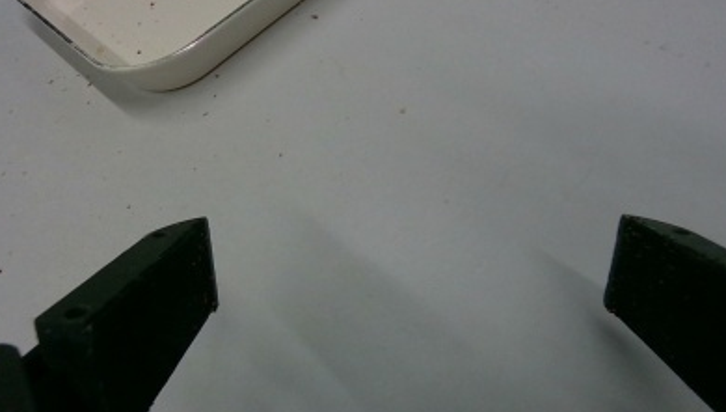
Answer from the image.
how far away is the spot at (429, 135) from the camera in this shot
In mm, please. No need to be exact. -> Roughly 138 millimeters.
How far does the camera sit from the tray at pixel (177, 66) in mm? No need to be exact. -> Its depth is about 156 millimeters.
Quick one: depth of the spot at (672, 114) in mm? No need to be exact. -> I'd estimate 127 millimeters.
Order the spot at (438, 153) and the spot at (522, 8) by distance to the camera: which is closest? -> The closer one is the spot at (438, 153).
Compute the depth difference, the spot at (116, 247) minus the spot at (633, 384). In mm, please. No need to be exact. -> The spot at (116, 247) is farther by 42 millimeters.
If I'm looking through this camera, how far away is the spot at (566, 23) in mm? No need to be exact. -> About 155 millimeters from the camera.
